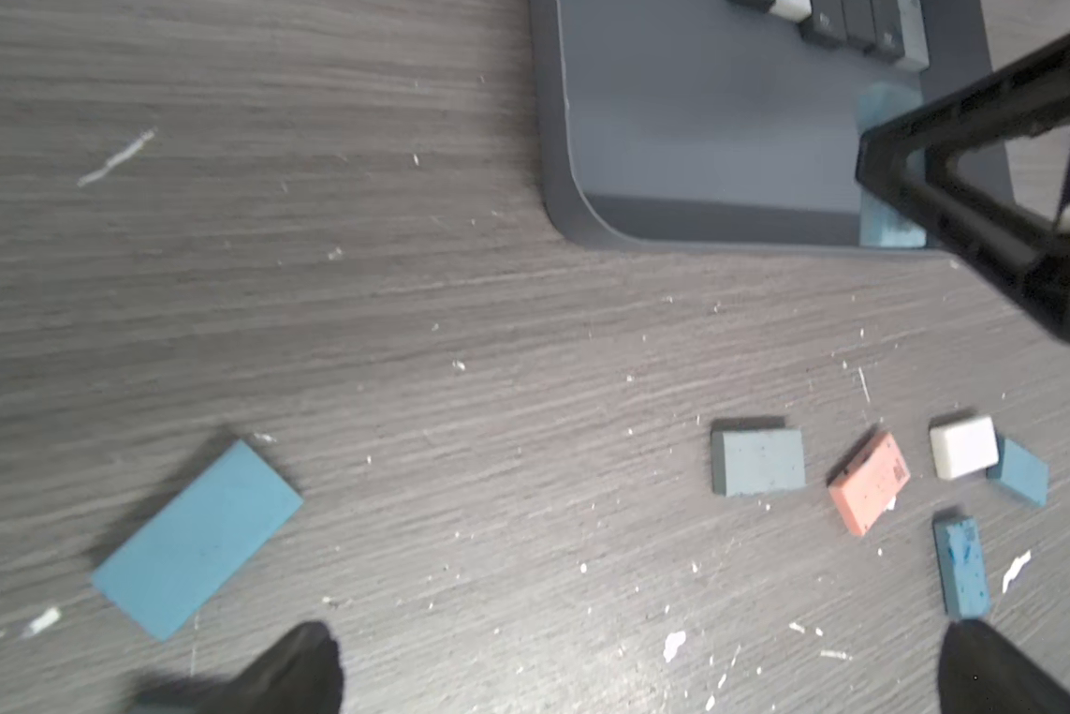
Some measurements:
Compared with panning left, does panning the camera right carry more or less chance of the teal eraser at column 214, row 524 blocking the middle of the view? less
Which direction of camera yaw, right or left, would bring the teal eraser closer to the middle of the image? left
